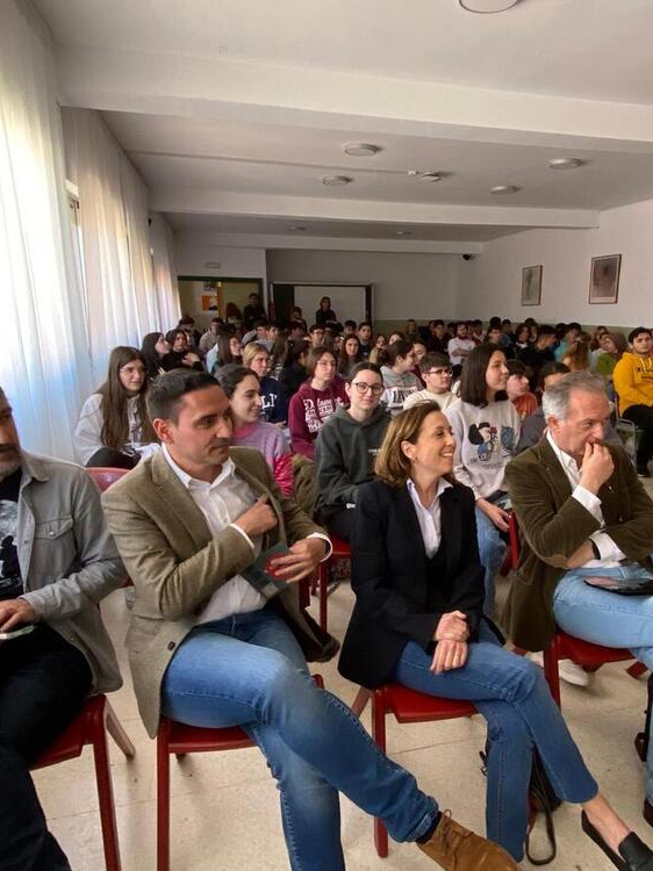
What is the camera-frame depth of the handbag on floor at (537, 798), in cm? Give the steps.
Edges: (485, 745), (548, 864)
Physical size across the line of sight ≈ 39.1 cm
Size in pixels = √((548 - 485)² + (864 - 745)²) = 135 px
Focal length ≈ 580 px
Distance from the camera = focal length × physical size / size in pixels = 580 × 39.1 / 135 = 168.0 cm
